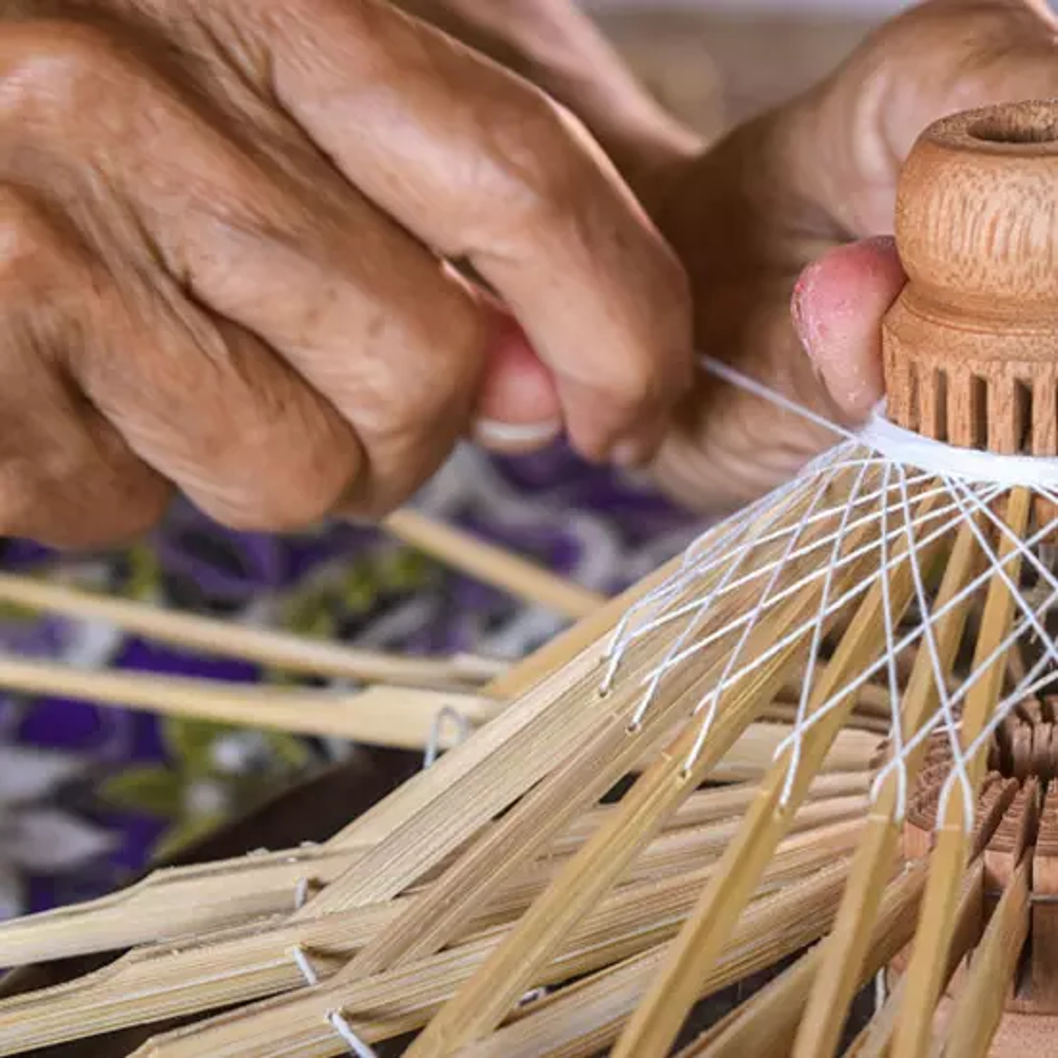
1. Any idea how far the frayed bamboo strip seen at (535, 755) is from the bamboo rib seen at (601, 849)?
32 millimetres
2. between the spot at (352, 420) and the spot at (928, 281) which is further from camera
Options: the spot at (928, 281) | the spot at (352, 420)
the spot at (352, 420)
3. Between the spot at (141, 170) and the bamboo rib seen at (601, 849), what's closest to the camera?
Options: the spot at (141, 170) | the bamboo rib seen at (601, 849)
the bamboo rib seen at (601, 849)
